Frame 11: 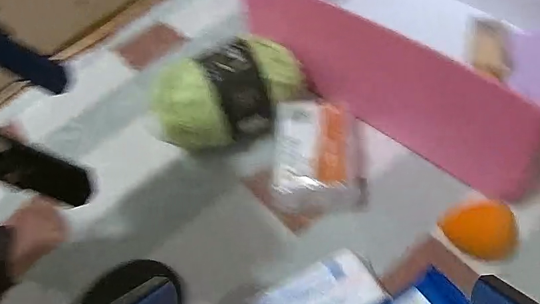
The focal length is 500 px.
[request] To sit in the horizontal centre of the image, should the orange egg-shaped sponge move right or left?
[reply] left
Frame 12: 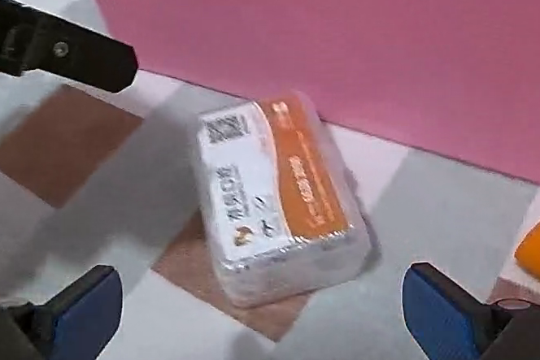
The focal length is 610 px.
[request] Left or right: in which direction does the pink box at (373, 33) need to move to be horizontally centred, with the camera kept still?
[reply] left
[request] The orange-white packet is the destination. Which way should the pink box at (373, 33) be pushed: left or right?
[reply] left
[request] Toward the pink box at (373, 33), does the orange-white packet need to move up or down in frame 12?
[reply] up
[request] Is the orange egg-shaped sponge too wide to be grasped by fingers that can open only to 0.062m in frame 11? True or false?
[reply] false
